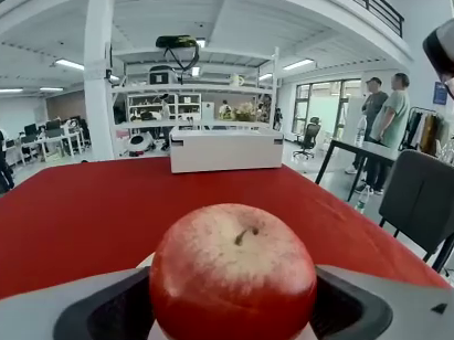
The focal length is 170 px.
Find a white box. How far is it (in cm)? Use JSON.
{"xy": [194, 150], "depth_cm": 32.3}
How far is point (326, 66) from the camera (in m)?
4.363
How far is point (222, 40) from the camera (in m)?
3.124
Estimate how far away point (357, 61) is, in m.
3.297
